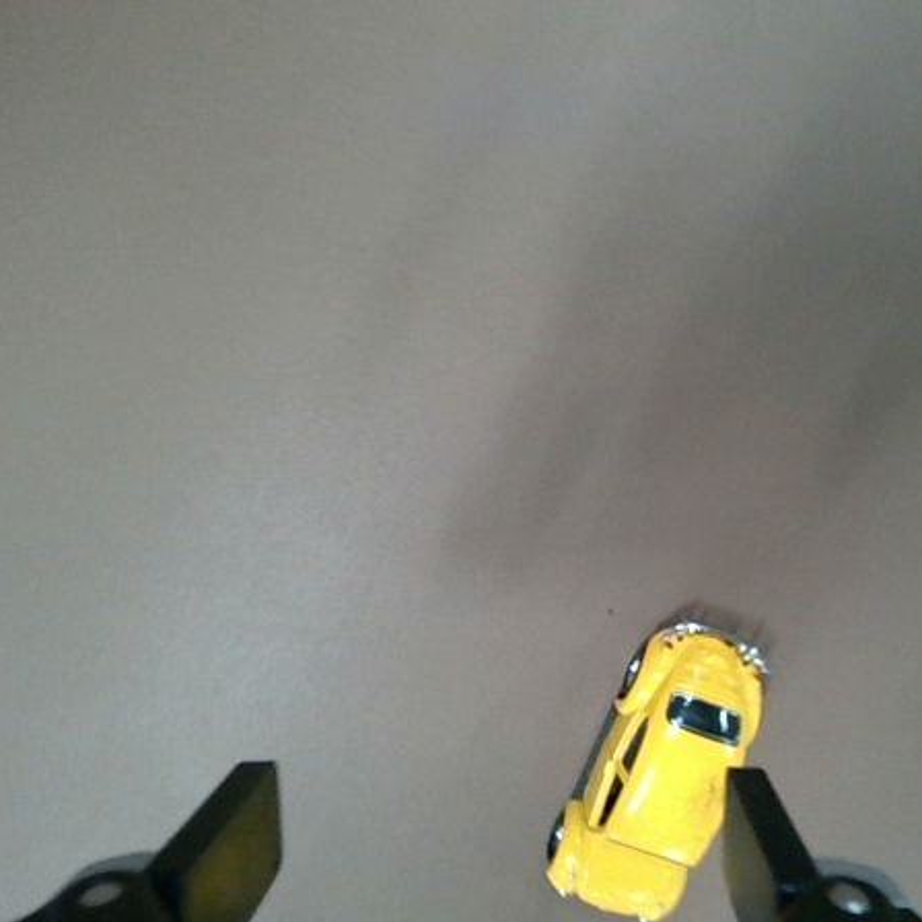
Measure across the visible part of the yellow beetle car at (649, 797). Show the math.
Real size ≈ 10.6 cm
Opposite edges: (599, 906), (726, 632)
Size in the image = √((726 − 599)² + (906 − 632)²) = 302 px
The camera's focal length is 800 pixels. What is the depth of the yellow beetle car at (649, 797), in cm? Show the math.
Distance from the camera = focal length × real size / size in the image = 800 × 10.6 / 302 = 28.1 cm
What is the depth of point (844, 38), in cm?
25.2
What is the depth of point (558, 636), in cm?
28.1
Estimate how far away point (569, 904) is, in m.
0.298
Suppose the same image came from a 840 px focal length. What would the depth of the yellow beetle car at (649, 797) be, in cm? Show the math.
Distance from the camera = focal length × real size / size in the image = 840 × 10.6 / 302 = 29.5 cm
